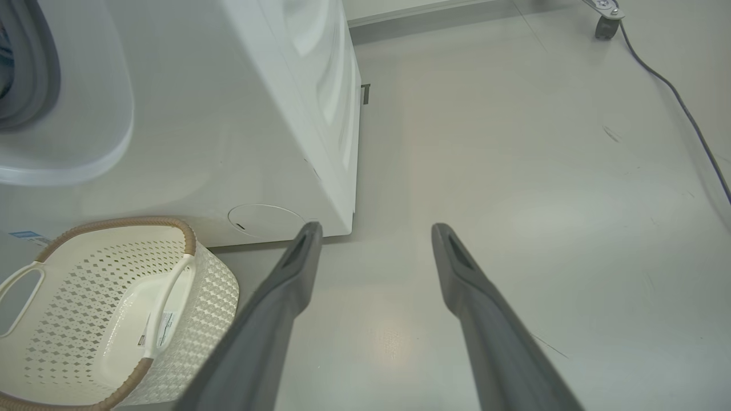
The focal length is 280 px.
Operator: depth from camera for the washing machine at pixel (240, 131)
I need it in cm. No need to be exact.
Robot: 28 centimetres
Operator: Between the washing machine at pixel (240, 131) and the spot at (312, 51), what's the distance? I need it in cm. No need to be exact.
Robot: 15 centimetres
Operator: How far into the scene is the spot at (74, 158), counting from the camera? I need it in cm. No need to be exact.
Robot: 33 centimetres
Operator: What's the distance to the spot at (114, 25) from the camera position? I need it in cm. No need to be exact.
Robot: 20 centimetres
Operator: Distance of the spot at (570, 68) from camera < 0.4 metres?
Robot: no
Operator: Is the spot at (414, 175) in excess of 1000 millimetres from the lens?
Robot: no
